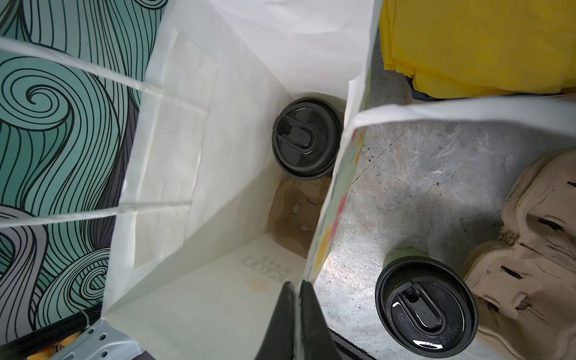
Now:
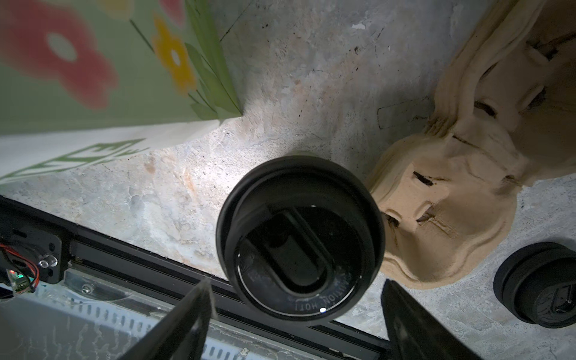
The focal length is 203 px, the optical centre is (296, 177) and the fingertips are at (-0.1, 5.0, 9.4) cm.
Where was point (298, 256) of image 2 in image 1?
[426, 309]
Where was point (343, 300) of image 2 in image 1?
[454, 342]
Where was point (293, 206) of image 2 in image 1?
[421, 280]
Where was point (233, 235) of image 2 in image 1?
[392, 292]
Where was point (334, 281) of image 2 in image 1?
[447, 327]
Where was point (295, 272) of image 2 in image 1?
[424, 318]
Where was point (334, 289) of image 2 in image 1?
[448, 333]
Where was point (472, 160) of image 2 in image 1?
[541, 262]
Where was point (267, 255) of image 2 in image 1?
[409, 306]
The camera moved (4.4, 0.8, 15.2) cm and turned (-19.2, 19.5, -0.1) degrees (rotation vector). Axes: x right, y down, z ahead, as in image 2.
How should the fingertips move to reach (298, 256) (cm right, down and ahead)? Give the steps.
Same point in image 1: (426, 309)
Lens distortion: small, but non-square pixels can throw off triangulation
Depth: about 9.2 cm
Right of the camera: about 0.1 cm
Down from the camera: about 3.4 cm
Offset = (right, down, depth) - fingertips = (0.1, 3.4, 9.2) - (-0.1, 5.0, 9.4) = (0.2, -1.6, -0.2) cm
Between the fingers? maybe
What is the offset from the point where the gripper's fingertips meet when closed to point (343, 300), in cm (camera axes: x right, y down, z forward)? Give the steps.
Same point in image 1: (454, 342)
Lens distortion: small, but non-square pixels can throw off triangulation
Depth: about 10.0 cm
Right of the camera: about 2.3 cm
Down from the camera: about 5.7 cm
Offset = (right, down, depth) - fingertips = (2.3, 5.7, 10.0) - (-0.1, 5.0, 9.4) = (2.4, 0.7, 0.6) cm
Between the fingers? maybe
